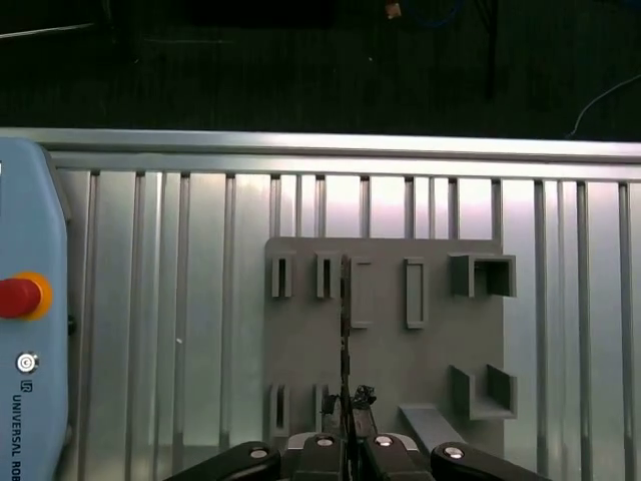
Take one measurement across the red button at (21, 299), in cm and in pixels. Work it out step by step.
True size ≈ 2.6 cm
Edges: (21, 279), (21, 316)
Apparent size = 316 − 279 = 37 px
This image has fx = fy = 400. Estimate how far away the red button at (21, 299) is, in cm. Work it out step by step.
Depth = focal length × true size / apparent size = 400 × 2.6 / 37 = 28.1 cm
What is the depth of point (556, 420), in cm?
34.7
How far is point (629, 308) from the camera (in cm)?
35.4
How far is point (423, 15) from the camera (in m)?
1.199
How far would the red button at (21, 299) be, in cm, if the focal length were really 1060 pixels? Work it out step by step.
Depth = focal length × true size / apparent size = 1060 × 2.6 / 37 = 74.5 cm
